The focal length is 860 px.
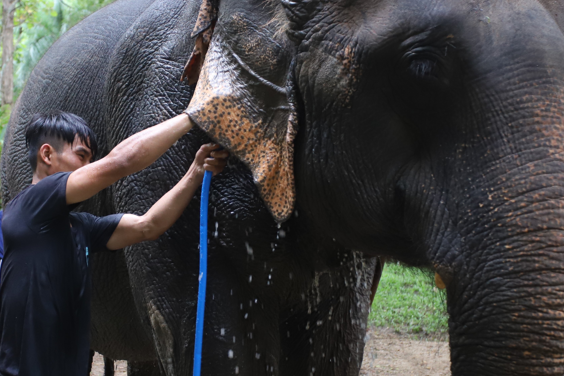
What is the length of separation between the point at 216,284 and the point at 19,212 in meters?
0.63

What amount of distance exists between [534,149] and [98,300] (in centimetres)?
220

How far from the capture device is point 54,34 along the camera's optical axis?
20.3 meters

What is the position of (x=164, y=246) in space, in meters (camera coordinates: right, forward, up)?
(-0.37, 2.66, -0.18)

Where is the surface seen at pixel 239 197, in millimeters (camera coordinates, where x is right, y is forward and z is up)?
(-122, 2430, -26)

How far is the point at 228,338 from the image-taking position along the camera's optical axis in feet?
8.34

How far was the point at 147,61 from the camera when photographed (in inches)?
112

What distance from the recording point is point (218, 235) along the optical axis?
250 centimetres

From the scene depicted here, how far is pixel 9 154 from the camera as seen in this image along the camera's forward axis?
438cm

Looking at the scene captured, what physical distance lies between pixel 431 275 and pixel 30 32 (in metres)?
20.3

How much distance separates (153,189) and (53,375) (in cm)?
64

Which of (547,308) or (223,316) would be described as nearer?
(547,308)

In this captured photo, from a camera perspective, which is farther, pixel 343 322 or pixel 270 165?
pixel 343 322

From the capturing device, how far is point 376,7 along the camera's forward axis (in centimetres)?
206

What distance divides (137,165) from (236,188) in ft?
0.93

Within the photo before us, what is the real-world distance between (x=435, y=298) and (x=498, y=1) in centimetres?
101

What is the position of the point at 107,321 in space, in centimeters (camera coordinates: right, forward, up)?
(-73, 355, -56)

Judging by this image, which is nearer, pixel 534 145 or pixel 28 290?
pixel 534 145

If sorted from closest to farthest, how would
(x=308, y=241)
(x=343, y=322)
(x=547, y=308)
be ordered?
(x=547, y=308) → (x=308, y=241) → (x=343, y=322)

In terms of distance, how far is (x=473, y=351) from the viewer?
1.86 metres

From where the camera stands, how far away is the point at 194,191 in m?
2.46

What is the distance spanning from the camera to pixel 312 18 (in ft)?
7.18

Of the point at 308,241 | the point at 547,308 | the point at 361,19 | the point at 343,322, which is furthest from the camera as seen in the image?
the point at 343,322
